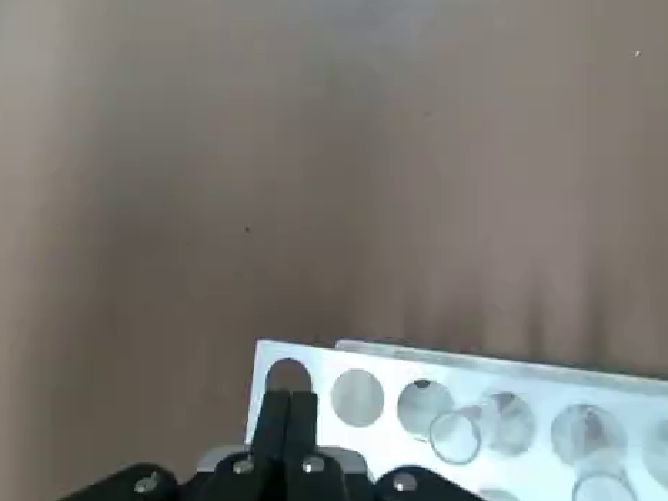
1. Farther one, the surface at (329, 408) or the surface at (607, 213)?
A) the surface at (607, 213)
B) the surface at (329, 408)
A
2. Could you estimate how far the surface at (207, 176) is from the camera?
A) 803 mm
B) 1680 mm
C) 3515 mm
D) 384 mm
D
3. The surface at (651, 450) vs the surface at (320, 476): is the first one nearer the camera?
A) No
B) Yes
A
4. For the log: distance between the surface at (207, 176) and the surface at (574, 53)?
A) 115 mm
B) 242 mm
C) 1076 mm
D) 510 mm
B
5. distance from camera to the surface at (306, 421)?
A) 286 mm
B) 134 mm
C) 62 mm
B
